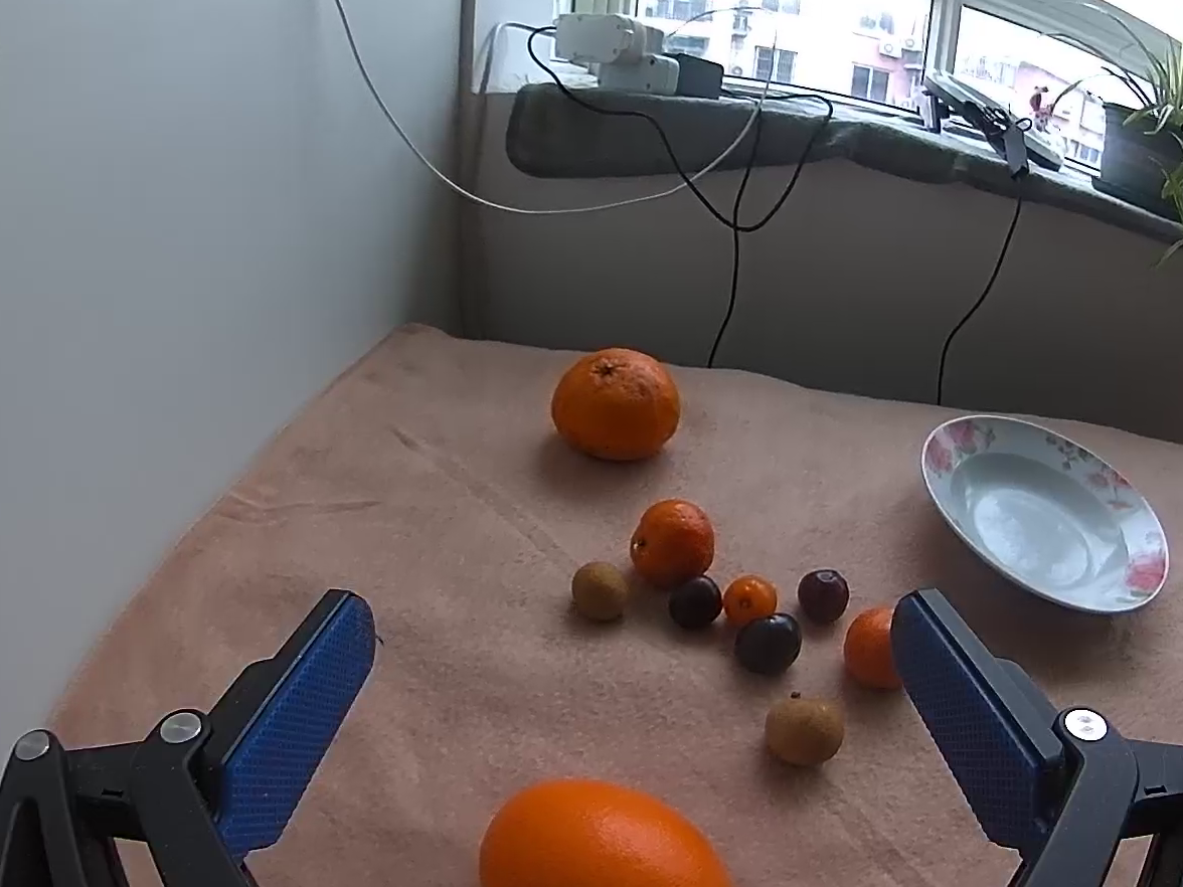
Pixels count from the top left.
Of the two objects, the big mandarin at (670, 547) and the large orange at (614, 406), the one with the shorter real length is the big mandarin.
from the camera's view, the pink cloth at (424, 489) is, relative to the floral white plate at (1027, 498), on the left.
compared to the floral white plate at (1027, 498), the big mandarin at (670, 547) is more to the left in this shot.
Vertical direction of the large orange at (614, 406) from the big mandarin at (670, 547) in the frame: up
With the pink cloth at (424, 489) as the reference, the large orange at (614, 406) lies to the right in the picture.
